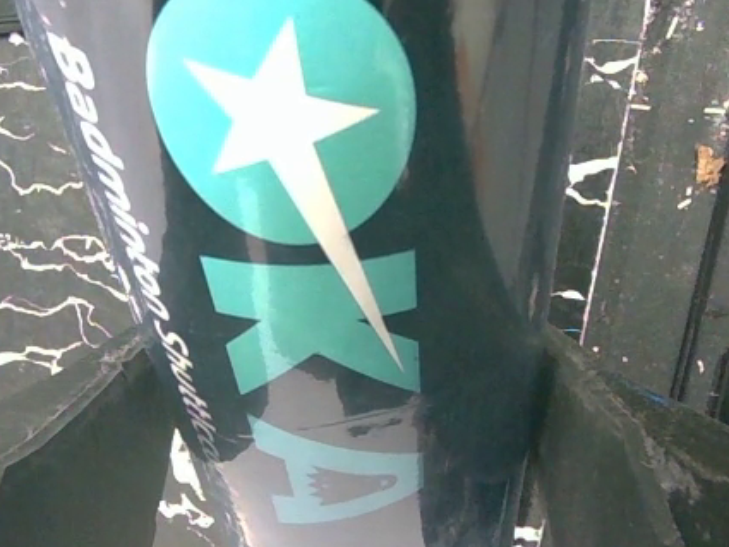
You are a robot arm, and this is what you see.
camera to the spot at (270, 126) longer than camera to the spot at (309, 520)?
(1) Yes
(2) No
Answer:
(2) No
7 inches — is the spot at (438, 266) closer than that to the camera?
(1) Yes
(2) No
Answer:
(1) Yes
I'd like to know the distance between the spot at (270, 126) and the spot at (81, 90).
(1) 0.8 inches
(2) 1.4 inches
Answer:
(1) 0.8 inches
Report the depth value at the spot at (81, 90).
(1) 2.9 inches
(2) 4.6 inches
Answer:
(1) 2.9 inches
